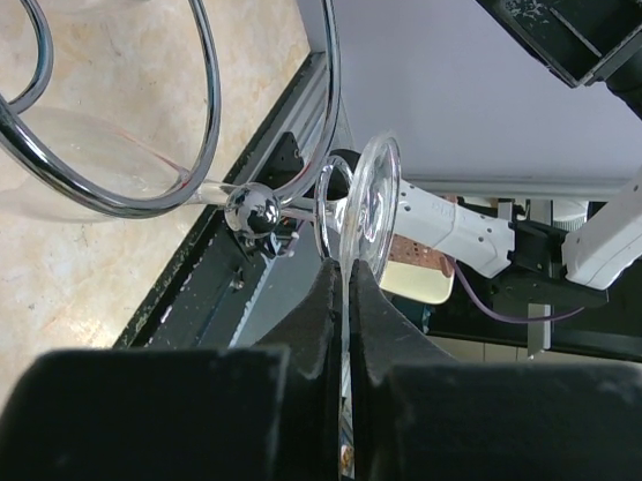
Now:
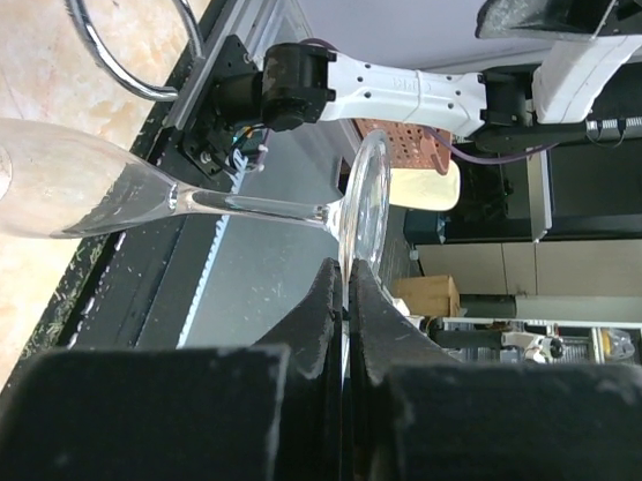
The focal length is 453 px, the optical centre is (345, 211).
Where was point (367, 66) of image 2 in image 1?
[411, 186]
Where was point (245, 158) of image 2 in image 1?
[279, 243]
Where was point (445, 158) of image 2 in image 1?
[451, 261]
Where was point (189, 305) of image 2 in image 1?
hidden
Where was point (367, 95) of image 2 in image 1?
[407, 208]
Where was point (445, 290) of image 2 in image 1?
hidden
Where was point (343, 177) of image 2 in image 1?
hidden
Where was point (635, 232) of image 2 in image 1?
[617, 352]
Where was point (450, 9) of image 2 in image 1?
[480, 135]
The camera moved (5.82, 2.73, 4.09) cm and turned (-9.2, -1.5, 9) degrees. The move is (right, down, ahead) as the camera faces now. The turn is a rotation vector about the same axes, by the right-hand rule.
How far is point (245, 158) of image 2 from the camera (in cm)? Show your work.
Same point in image 1: (279, 243)
Lens distortion: small
Without the rotation = (279, 243) rotated by (9.2, 1.5, -9) degrees = (291, 179)
Shift in x = 291 - 245 = 46 px
Pixels from centre = 291 - 345 = -54 px
Depth = (focal length * move right - pixels from centre * move ahead) / shift = (453 * 5.82 - (-54) * 4.09) / 46 = (2636.46 - (-220.86)) / 46 = 2857.32 / 46 = 62.1 cm
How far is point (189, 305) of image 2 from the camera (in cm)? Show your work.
Same point in image 1: hidden, so can't triangulate
Depth ≈ 49.6 cm
